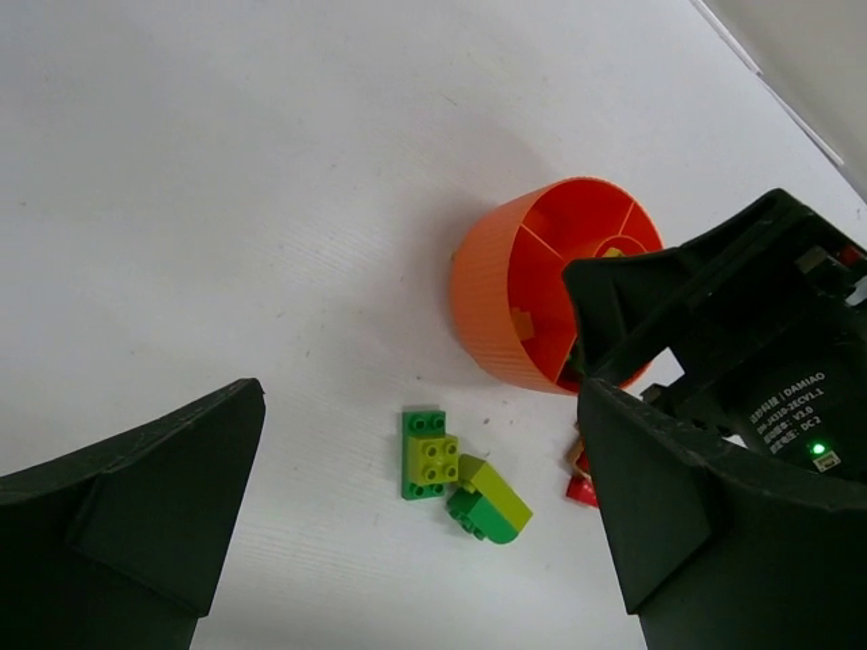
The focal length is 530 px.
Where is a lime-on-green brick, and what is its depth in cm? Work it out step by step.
Pixel: (477, 515)
Edges: (454, 493), (504, 543)
Size in the image = √((504 - 454)² + (543 - 493)²) = 71 px
Physical size ≈ 5.2 cm
Distance from the camera = focal length × physical size / size in the image = 530 × 5.2 / 71 = 38.8 cm
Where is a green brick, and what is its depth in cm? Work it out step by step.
Pixel: (428, 452)
Edges: (430, 410), (430, 497)
Size in the image = 497 - 410 = 87 px
Physical size ≈ 6.3 cm
Distance from the camera = focal length × physical size / size in the image = 530 × 6.3 / 87 = 38.4 cm
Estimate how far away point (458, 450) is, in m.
0.41
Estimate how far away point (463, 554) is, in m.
0.41
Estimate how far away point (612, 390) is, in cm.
12.9
